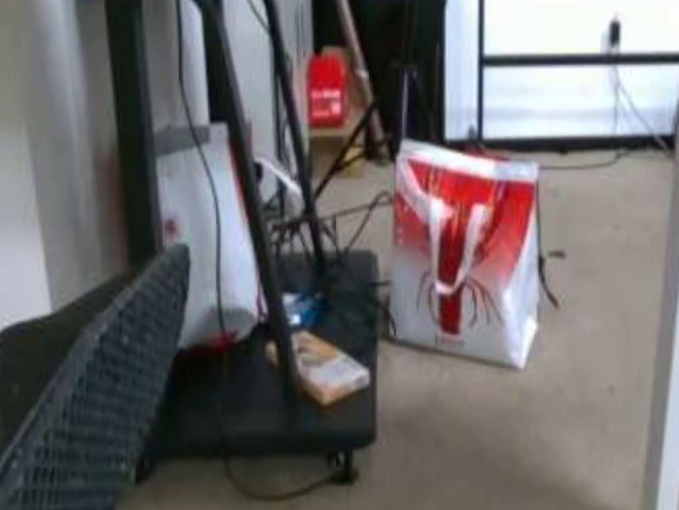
The distance between the lens and the bag @ 464,210 is 1.3 metres.
The physical width of the bag @ 464,210 comes out to 0.3 metres.
